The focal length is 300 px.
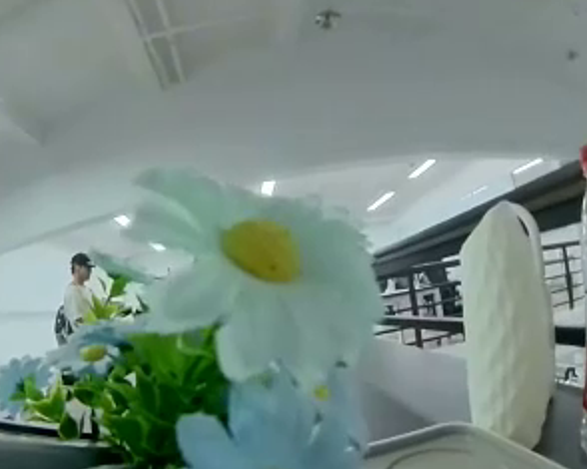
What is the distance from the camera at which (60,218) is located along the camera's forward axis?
9.139 ft

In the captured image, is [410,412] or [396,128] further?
[396,128]

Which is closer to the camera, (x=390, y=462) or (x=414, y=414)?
(x=390, y=462)

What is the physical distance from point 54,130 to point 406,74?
4.066 metres

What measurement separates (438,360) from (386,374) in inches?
4.44

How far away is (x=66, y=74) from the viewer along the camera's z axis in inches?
96.75

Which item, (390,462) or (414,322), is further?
(414,322)

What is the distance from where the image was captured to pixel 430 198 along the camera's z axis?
728.9 centimetres

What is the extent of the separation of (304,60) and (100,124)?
2.342m

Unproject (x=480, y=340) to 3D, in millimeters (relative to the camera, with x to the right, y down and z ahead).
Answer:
(169, 81, 251)

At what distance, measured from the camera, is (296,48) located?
11.126ft

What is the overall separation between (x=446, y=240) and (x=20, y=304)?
4780 millimetres

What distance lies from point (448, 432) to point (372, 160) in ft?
11.189

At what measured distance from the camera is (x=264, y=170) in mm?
3239

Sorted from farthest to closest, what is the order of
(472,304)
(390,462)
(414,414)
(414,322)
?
1. (414,322)
2. (414,414)
3. (472,304)
4. (390,462)

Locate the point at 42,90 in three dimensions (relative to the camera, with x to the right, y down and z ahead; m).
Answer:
(-2.398, -1.698, 2.442)

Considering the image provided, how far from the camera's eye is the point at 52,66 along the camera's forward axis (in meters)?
2.286

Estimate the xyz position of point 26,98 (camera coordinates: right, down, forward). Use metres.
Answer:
(-2.580, -1.649, 2.385)

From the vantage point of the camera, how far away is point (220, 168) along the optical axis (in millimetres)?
3156

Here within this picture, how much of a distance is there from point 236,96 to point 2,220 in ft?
10.299

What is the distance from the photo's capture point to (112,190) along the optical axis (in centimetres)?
292.5

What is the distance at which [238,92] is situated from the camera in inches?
128.31

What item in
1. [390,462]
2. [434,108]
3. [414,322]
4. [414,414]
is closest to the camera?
[390,462]
